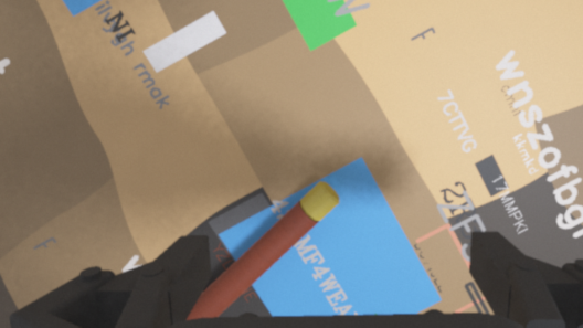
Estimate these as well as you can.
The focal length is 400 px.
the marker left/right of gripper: left
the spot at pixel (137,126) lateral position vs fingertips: 3.3in left
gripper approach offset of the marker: 1.5in
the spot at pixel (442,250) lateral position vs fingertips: 1.8in right
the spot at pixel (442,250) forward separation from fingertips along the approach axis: 2.1in
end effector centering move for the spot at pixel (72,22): 4.2in left, 2.9in up
